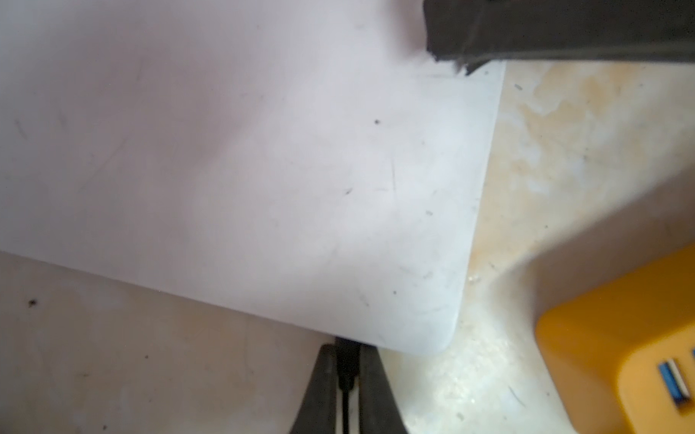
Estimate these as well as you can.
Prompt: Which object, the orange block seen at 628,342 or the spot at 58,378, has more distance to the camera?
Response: The spot at 58,378.

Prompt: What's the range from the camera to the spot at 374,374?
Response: 78 mm.

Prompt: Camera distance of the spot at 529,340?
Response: 98 mm.

